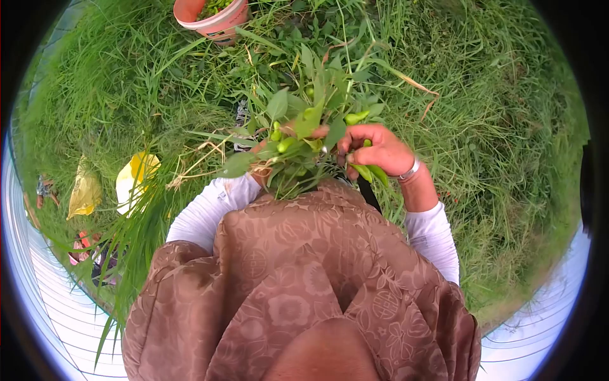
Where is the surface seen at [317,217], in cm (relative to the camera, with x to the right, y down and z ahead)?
(1.7, 2.6, 17.9)

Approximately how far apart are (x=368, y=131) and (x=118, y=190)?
1.41m

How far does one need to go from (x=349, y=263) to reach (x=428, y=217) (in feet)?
0.57

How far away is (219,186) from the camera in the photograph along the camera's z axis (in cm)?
29.4

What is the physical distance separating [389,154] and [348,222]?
0.12 m

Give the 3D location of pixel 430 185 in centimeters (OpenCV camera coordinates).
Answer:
(19.1, -0.5, 23.8)

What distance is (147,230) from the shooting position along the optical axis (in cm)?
50.1

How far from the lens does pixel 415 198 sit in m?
0.26

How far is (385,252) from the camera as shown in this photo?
6.51 inches

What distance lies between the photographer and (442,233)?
243 mm

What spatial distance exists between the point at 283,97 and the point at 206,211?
20.5cm

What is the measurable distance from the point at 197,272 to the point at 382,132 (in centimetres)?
26.6

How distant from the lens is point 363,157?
0.24m

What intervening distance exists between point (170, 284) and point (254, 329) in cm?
7.4

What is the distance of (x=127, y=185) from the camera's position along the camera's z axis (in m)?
0.82

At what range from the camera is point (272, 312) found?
0.11 meters

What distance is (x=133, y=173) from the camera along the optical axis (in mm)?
798

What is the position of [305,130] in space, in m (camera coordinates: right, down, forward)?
(0.008, -0.075, 0.243)

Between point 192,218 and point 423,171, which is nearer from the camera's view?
point 423,171
